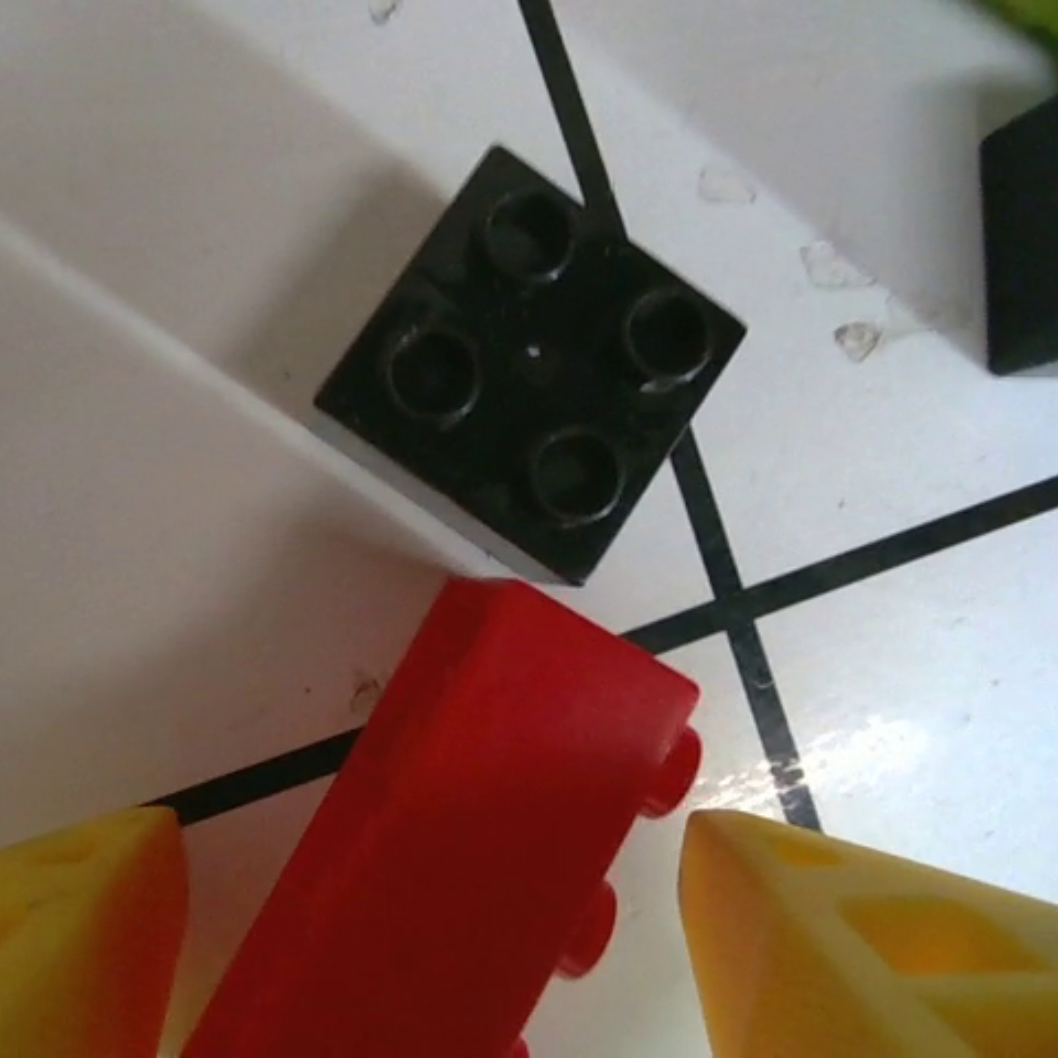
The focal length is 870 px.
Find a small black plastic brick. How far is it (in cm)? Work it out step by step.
Pixel: (536, 362)
Opposite edges: (402, 273), (665, 458)
Size in the image = √((665 − 402)² + (458 − 273)²) = 322 px
Real size ≈ 3.1 cm
Depth = focal length × real size ÷ size in the image = 870 × 3.1 ÷ 322 = 8.4 cm
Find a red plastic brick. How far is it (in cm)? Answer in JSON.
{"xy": [444, 887], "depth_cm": 7.2}
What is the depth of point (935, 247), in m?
0.111
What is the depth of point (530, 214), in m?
0.084
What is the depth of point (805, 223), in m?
0.109
